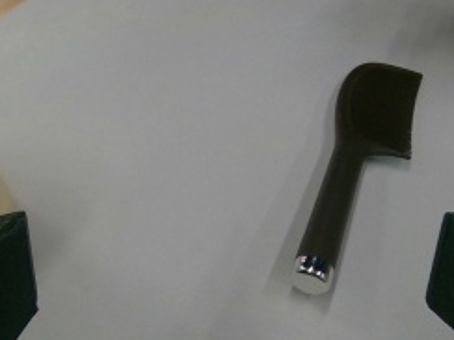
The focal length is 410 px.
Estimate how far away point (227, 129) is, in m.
0.280
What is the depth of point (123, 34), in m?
0.362
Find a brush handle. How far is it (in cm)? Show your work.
Pixel: (322, 236)
Edge pixels: (313, 209), (347, 218)
Apparent span = √((347 - 313)² + (218 - 209)²) = 35 px
Real span ≈ 1.8 cm
Depth = focal length · real span / apparent span = 410 · 1.8 / 35 = 21.1 cm
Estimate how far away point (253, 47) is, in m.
0.341
